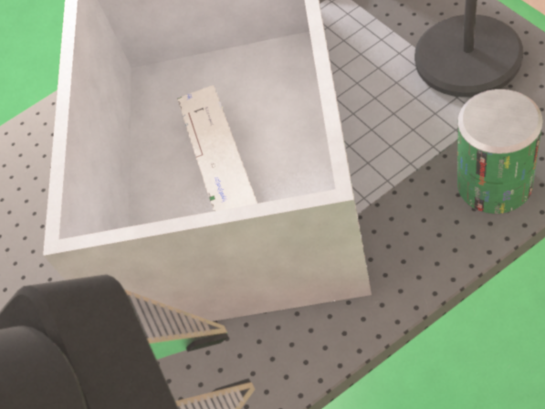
Prompt: Give me the range from the camera to the can seen at (497,150). [inches]
Response: 27 inches.

Prompt: Farther one, the box seen at (215,150) or the spot at (149,394)?
Response: The box seen at (215,150).

Prompt: Please determine how far apart the box seen at (215,150) and the spot at (170,76) are. [inches]
Response: 7 inches.

Prompt: what is the distance from camera to the spot at (259,94) minus the distance to the spot at (153,228)
[inches]
Response: 11 inches.

Prompt: From the camera's point of view, is the spot at (298,247) or the spot at (170,76) farther away?
Response: The spot at (170,76).

Prompt: What's the camera's distance to the spot at (368,249), in inches?
Response: 31 inches.

